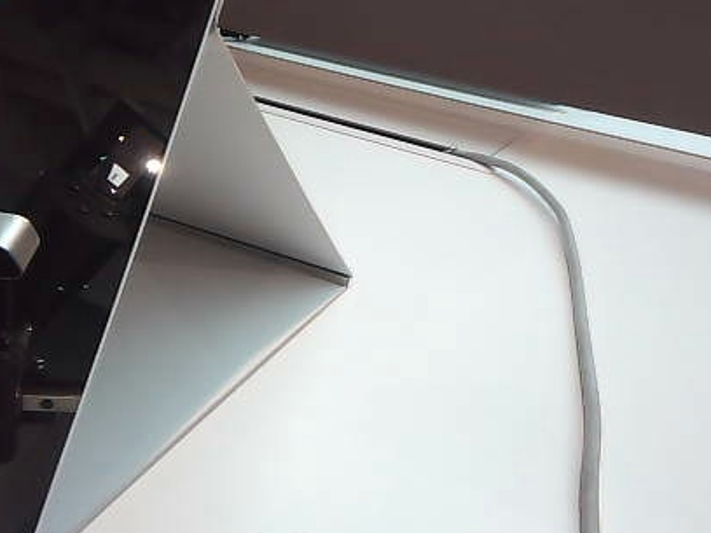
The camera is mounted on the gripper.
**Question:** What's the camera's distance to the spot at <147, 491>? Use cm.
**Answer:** About 30.2 cm.

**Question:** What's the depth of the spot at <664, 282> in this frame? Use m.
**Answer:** About 0.482 m.

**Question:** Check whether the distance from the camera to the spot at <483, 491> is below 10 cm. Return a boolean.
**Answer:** False

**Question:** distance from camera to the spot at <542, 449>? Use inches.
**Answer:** About 13.6 in.

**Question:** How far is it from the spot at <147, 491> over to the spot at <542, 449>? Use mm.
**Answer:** About 165 mm.

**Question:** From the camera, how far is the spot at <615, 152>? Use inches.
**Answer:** About 26.2 in.

